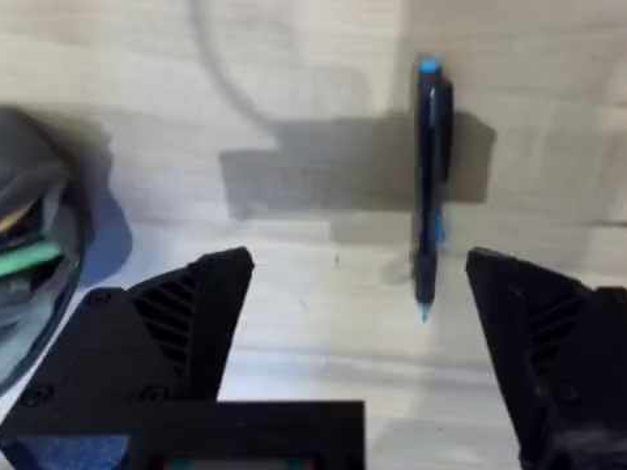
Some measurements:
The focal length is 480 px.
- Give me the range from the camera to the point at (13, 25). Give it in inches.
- 8.2 in
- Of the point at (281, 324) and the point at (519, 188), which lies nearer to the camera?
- the point at (519, 188)
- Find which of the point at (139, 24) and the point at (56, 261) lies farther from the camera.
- the point at (56, 261)
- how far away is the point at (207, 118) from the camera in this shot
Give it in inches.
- 8.7 in
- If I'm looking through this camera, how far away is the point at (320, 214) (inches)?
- 9.7 in
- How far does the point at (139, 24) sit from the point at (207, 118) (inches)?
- 1.8 in
